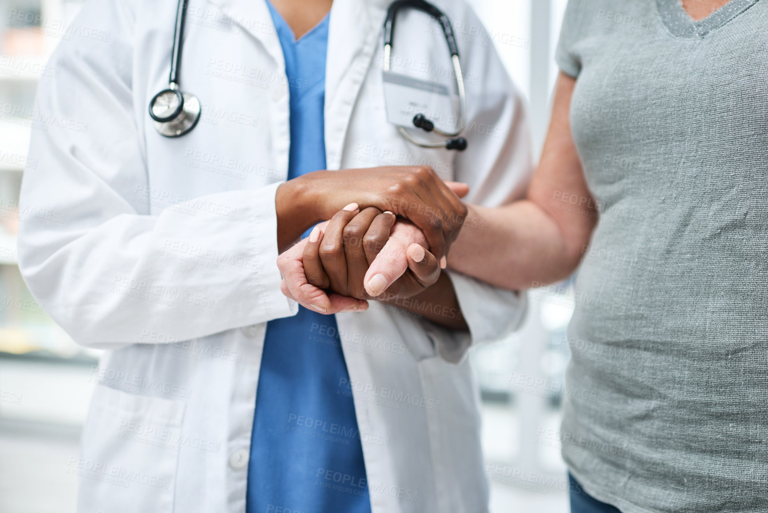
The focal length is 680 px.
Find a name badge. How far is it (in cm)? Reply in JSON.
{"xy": [418, 101], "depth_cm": 75.7}
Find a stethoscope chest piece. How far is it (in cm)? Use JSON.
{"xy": [174, 112], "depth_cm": 66.5}
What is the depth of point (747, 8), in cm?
58.8
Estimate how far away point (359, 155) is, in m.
0.733
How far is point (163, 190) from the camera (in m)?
0.693
